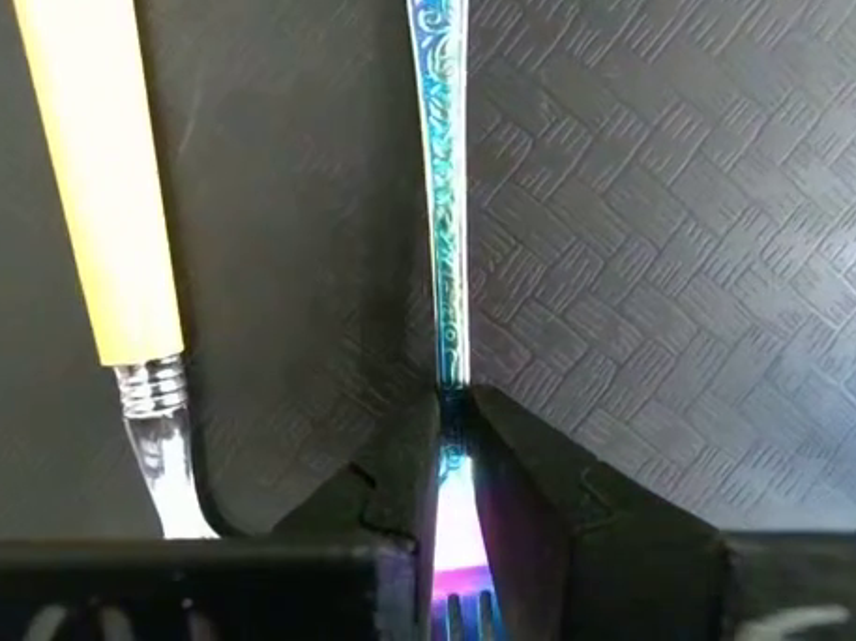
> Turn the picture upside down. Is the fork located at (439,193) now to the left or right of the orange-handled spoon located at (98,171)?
Left
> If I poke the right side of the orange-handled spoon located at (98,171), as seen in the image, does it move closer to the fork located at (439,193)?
No
